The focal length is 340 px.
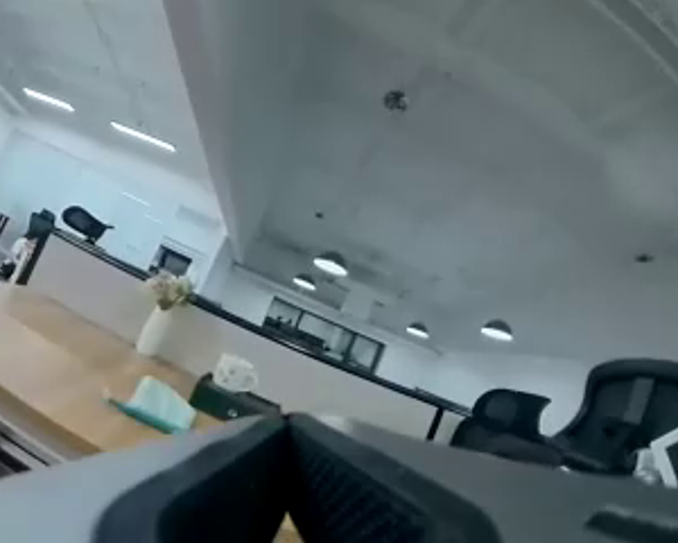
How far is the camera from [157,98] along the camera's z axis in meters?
3.833

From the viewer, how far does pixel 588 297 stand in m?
4.962

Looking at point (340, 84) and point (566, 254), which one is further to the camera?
point (566, 254)

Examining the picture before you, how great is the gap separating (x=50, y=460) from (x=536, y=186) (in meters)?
4.536

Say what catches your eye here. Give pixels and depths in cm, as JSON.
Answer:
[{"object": "pouch", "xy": [159, 401], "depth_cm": 62.4}]

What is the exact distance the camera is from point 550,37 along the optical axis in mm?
2043

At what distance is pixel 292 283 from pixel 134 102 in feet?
12.652

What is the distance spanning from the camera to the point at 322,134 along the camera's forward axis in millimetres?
3964

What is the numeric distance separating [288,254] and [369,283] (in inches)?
59.72

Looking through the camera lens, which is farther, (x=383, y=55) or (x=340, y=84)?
(x=340, y=84)

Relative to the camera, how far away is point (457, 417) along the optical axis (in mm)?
1389

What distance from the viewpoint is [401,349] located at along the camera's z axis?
6257 millimetres

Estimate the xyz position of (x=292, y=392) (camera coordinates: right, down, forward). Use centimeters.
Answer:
(-16.4, 45.3, 123.2)

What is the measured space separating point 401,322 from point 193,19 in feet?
18.704

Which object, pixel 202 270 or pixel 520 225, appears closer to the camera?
pixel 520 225

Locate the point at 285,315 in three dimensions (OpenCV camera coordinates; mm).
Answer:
(-893, 760, 5747)

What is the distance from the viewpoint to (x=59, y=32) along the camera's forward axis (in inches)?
110.11

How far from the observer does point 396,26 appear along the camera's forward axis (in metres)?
2.404
